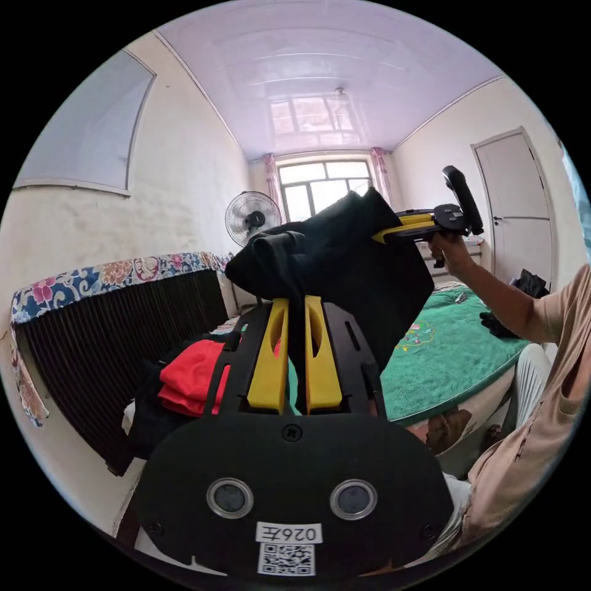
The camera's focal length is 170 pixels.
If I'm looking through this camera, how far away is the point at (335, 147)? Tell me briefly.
Close to 243.8 centimeters.
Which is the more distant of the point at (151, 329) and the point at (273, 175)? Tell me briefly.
The point at (273, 175), I'd say.
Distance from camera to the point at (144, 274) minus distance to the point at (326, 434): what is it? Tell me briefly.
54.6 centimeters more distance.
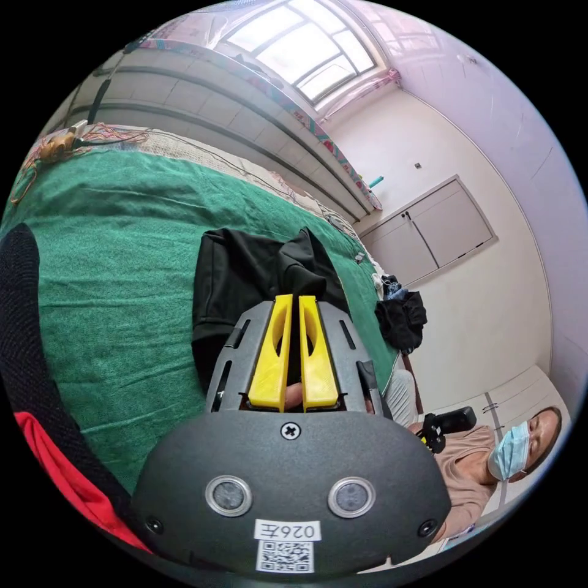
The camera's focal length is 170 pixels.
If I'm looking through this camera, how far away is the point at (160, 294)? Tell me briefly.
Close to 19.1 centimeters.
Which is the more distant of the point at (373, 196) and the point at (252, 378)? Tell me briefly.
The point at (373, 196), I'd say.
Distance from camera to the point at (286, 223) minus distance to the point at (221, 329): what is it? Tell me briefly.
28.9 centimeters more distance.
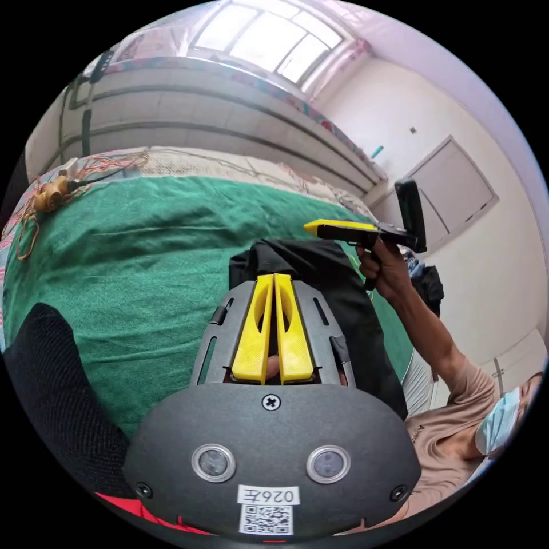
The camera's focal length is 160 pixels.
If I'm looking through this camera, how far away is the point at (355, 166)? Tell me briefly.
Close to 153.7 centimeters.
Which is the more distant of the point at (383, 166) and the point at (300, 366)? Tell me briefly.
The point at (383, 166), I'd say.
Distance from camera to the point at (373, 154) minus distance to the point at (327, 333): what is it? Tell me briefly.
170.0 centimeters more distance.
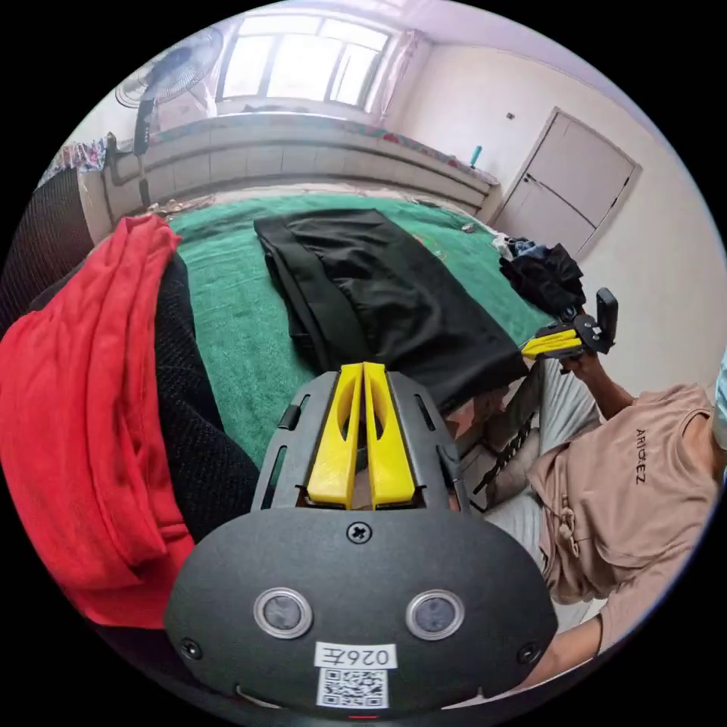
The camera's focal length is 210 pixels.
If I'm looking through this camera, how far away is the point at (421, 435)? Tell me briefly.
Close to 8.1 centimeters.
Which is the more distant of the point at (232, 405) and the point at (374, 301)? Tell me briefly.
The point at (374, 301), I'd say.
